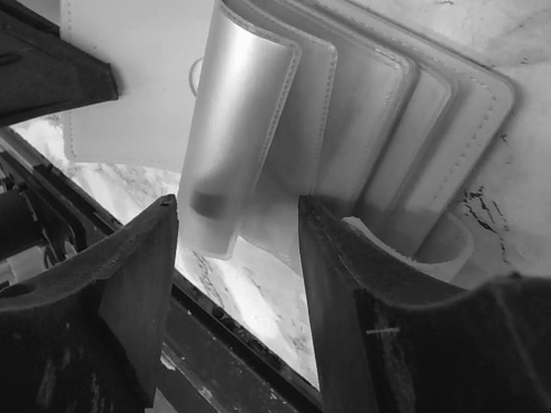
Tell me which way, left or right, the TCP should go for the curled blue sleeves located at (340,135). Right, I think.
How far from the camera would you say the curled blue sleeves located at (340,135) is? Depth: 4.9 inches.
